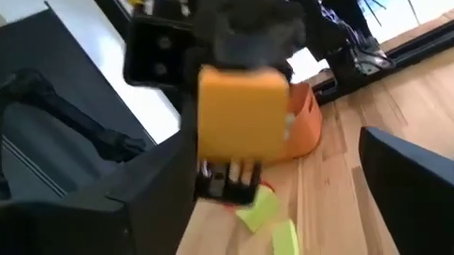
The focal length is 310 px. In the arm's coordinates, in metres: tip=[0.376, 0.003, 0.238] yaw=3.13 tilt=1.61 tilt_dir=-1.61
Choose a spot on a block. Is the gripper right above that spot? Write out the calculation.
Block: pixel (241, 113)
Spot straight below the gripper: (283, 138)
Gap right in the image ≈ -0.009 m
Gap up in the image ≈ 0.004 m
Image right, in the arm's axes = (cos(yaw), sin(yaw)) = (cos(3.13), sin(3.13)) = (-1.000, 0.012)
Image up, in the arm's axes = (-sin(yaw), cos(yaw)) = (-0.012, -1.000)
Move = gap right × image right + gap up × image up = -0.009 × (-1.000, 0.012) + 0.004 × (-0.012, -1.000) = (0.009, -0.004) m
Goal = tip + move = (0.376, 0.003) + (0.009, -0.004) = (0.385, -0.001) m
Distance to move = √(0.009² + (-0.004)²) = 0.010 m
Lined up (within 0.02 m)? 0.010 < 0.02, so yes
